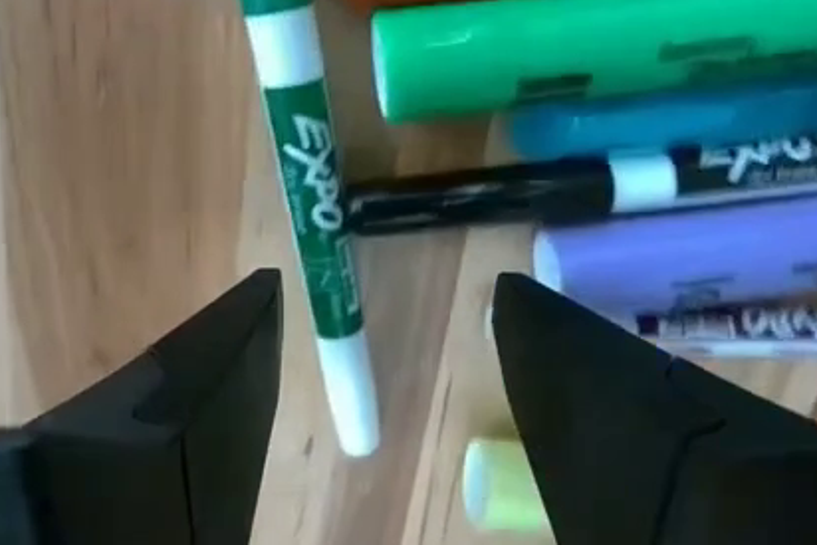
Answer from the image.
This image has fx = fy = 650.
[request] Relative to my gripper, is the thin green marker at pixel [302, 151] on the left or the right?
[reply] left
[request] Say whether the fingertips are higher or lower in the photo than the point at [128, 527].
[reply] higher
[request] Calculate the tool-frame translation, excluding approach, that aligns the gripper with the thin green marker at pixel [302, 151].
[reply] left 1.7 cm and up 2.5 cm
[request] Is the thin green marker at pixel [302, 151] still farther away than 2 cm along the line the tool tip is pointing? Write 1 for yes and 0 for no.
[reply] 0
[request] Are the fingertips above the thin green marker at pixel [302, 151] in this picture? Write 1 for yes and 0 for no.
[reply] 0
